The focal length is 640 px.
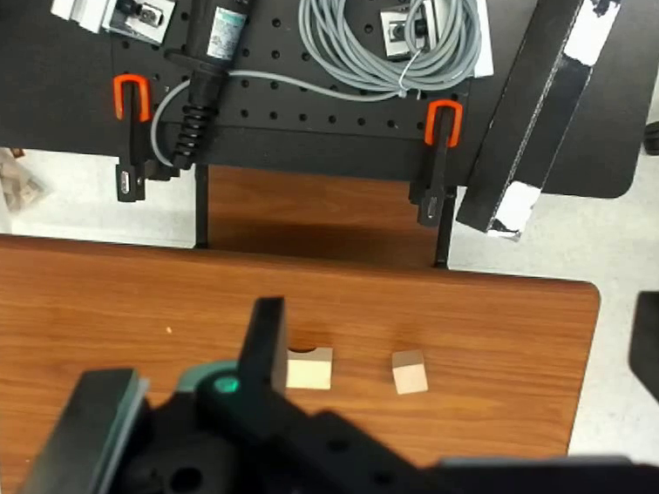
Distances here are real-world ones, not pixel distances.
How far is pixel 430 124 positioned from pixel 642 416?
1.174m

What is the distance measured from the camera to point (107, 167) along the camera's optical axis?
52.34 inches

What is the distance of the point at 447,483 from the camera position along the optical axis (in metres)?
0.083

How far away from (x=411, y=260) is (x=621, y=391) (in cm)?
89.4

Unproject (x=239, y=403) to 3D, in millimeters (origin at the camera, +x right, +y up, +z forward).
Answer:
(-15, -26, 108)

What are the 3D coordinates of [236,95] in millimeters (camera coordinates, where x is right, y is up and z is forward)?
(-80, 131, 555)

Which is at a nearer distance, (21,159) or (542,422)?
(542,422)

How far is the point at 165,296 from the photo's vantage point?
2.025ft

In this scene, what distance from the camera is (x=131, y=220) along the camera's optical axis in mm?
1362

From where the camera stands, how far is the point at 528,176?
550mm

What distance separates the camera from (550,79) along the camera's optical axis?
0.514m

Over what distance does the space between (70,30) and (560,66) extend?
41.1 centimetres

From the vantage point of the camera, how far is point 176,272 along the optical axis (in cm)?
60.8

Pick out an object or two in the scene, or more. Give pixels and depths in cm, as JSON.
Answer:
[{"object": "black pegboard bench", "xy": [336, 119], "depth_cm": 55.3}]

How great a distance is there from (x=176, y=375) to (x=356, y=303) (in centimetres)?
19.7

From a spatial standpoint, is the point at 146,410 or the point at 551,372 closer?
the point at 146,410

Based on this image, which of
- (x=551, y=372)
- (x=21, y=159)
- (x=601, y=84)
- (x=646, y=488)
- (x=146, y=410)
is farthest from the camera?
(x=21, y=159)

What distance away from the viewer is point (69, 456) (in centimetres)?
9.5
